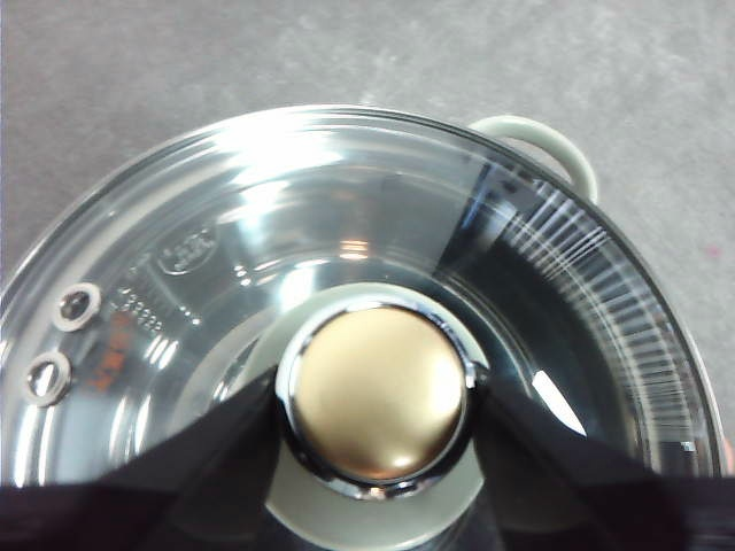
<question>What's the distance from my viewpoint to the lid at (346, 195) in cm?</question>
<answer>22.0 cm</answer>
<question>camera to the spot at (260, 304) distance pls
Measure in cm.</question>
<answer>22.8 cm</answer>
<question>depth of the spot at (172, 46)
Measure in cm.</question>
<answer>38.6 cm</answer>
